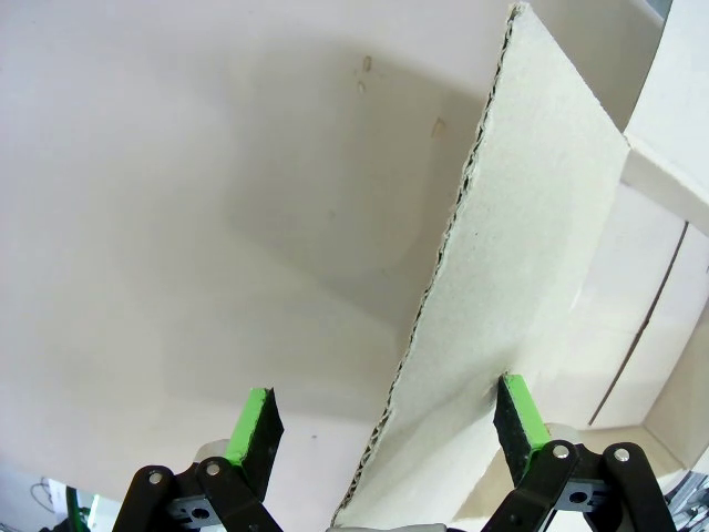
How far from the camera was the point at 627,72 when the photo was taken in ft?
0.778

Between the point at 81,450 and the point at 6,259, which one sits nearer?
the point at 6,259

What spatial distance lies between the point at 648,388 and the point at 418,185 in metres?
0.383

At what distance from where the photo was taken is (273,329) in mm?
266

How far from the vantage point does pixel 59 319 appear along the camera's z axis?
236 mm

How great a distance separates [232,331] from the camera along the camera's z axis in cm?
26.1

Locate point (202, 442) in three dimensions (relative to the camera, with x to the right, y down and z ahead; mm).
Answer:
(-124, 139, 292)

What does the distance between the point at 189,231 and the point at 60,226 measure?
0.095 meters

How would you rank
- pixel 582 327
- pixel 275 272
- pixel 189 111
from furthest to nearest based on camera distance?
pixel 582 327 > pixel 275 272 > pixel 189 111

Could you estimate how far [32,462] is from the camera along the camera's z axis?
0.278 metres

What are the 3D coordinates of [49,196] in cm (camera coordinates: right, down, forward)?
(-19.9, -4.9, 20.6)

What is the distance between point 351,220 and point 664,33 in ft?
0.683

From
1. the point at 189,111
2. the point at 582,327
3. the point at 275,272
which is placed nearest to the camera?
the point at 189,111

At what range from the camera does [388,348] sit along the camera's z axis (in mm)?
286

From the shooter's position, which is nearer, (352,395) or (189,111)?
(189,111)

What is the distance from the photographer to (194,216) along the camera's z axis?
23.0cm

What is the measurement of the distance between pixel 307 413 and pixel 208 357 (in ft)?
0.289

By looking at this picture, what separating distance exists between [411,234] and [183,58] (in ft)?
0.587

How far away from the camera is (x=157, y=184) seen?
0.718 ft

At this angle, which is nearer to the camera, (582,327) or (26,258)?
(26,258)

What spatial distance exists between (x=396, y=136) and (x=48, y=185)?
0.746 ft

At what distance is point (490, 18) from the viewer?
0.212m

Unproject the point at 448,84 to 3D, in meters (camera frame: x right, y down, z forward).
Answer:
(0.058, -0.115, 0.225)
